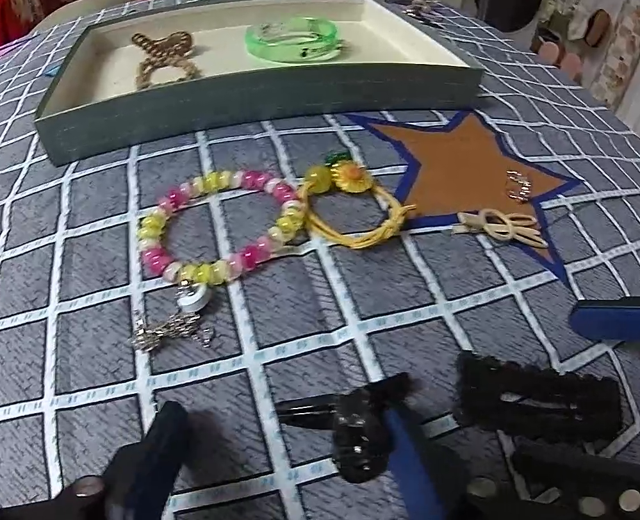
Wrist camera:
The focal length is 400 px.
camera range to the grey tray at (255, 94): 21.0 cm.
proximity winner the small black clip at (355, 427) vs the silver charm at (172, 328): The small black clip.
nearer to lens (point (314, 175) / point (541, 158)): Point (314, 175).
point (343, 13) camera range: 37.0 cm.
deeper object, point (573, 237) vs point (362, 335): Point (573, 237).
point (616, 360) distance from lens: 14.4 cm.
point (105, 63) distance to camera: 28.9 cm.
